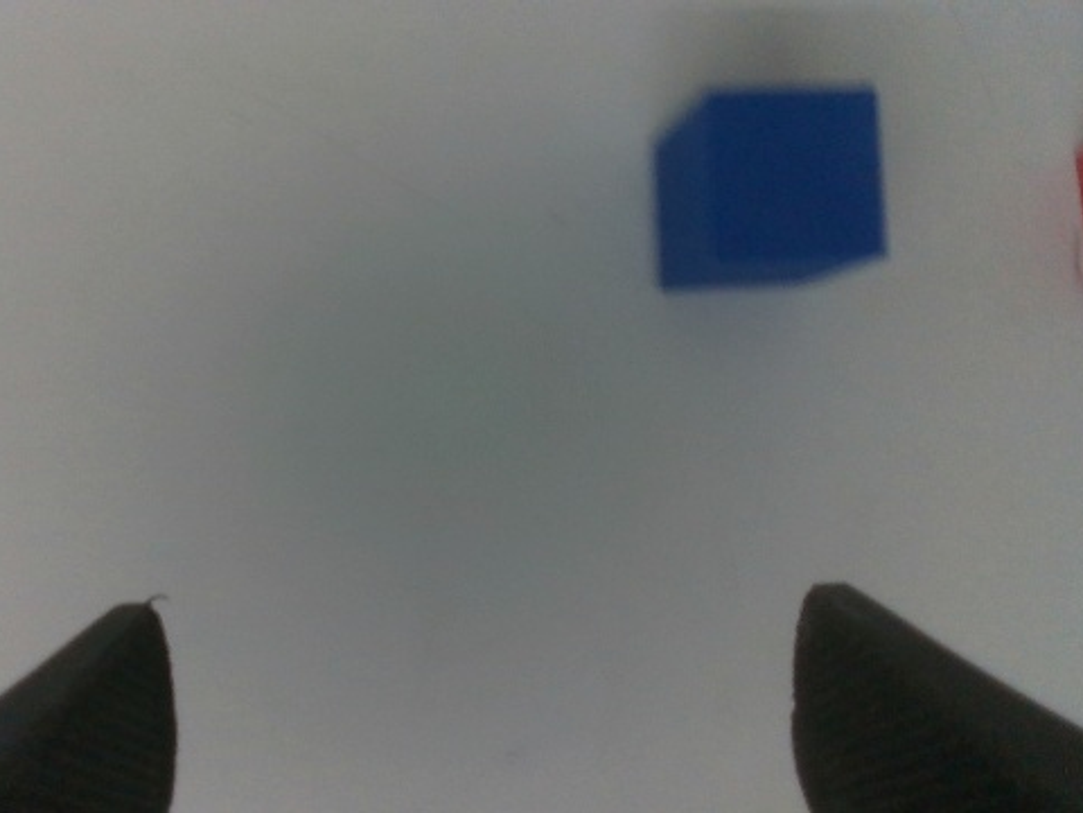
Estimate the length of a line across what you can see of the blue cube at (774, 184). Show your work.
Actual span ≈ 6.4 cm
Opposite edges: (655, 191), (881, 178)
Span in the image = √((881 − 655)² + (191 − 178)²) = 226 px
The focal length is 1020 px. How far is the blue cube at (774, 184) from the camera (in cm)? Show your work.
Depth = focal length × actual span / span in the image = 1020 × 6.4 / 226 = 28.9 cm
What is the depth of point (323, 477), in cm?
31.1
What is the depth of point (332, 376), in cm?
31.1
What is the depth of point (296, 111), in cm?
31.1
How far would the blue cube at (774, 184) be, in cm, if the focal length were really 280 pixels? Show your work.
Depth = focal length × actual span / span in the image = 280 × 6.4 / 226 = 7.9 cm
